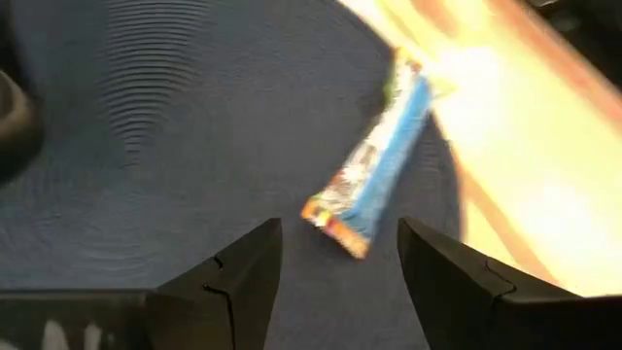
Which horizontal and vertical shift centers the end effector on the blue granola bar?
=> 2.3 cm to the right and 0.6 cm up in the gripper frame.
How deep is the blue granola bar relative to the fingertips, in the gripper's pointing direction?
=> 6.9 cm in the pointing direction.
